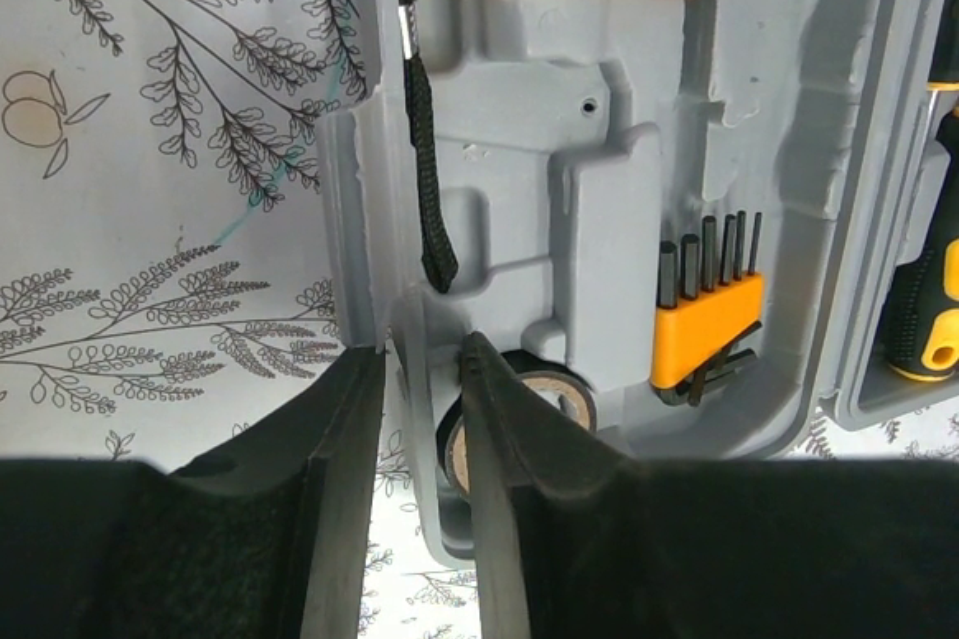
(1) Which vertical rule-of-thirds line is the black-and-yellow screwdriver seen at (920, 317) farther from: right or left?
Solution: Left
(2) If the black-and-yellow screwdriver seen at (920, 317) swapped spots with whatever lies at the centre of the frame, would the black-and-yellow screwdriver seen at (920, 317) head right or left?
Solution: Left
